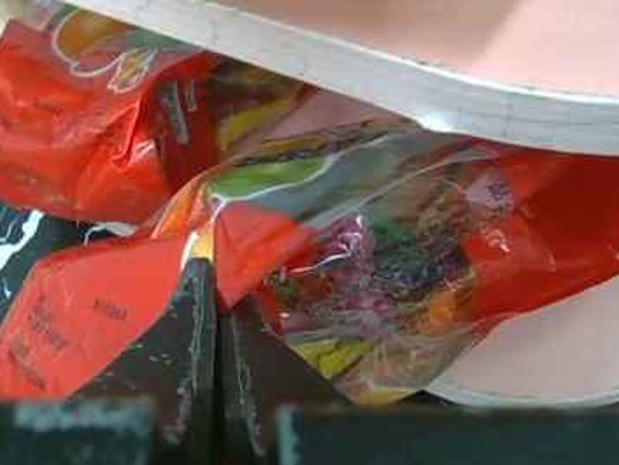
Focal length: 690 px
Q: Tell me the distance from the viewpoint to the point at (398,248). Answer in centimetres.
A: 17.6 centimetres
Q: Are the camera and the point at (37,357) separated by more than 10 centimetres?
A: Yes
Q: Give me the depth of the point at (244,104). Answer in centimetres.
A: 30.6 centimetres
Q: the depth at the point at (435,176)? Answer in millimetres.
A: 182 millimetres
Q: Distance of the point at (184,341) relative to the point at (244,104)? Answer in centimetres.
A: 21.7 centimetres
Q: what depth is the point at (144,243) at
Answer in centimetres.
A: 15.8 centimetres
